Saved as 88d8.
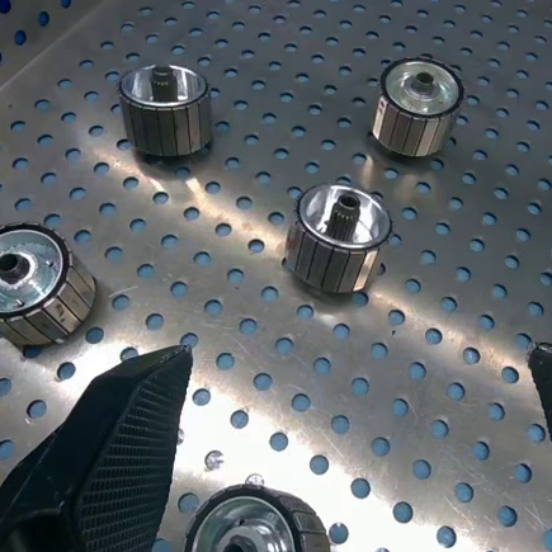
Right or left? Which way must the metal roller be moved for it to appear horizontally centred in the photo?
left
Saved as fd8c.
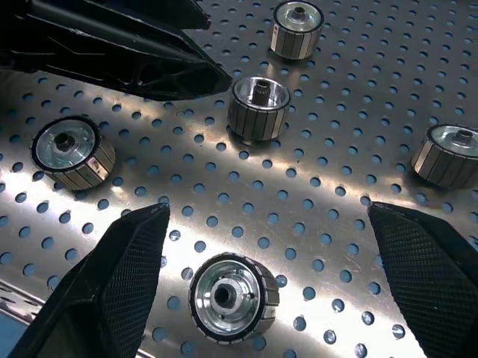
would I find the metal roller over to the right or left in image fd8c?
left
